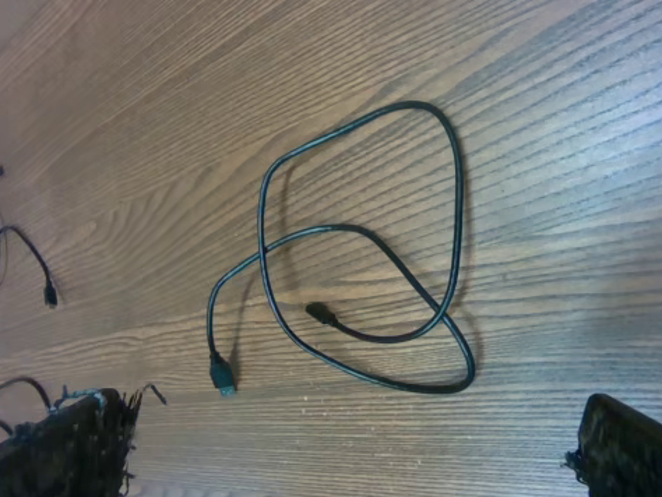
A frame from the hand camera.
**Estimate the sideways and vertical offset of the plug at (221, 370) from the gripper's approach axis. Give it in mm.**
Left 119 millimeters / down 178 millimeters

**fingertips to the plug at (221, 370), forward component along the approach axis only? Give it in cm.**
22.8 centimeters

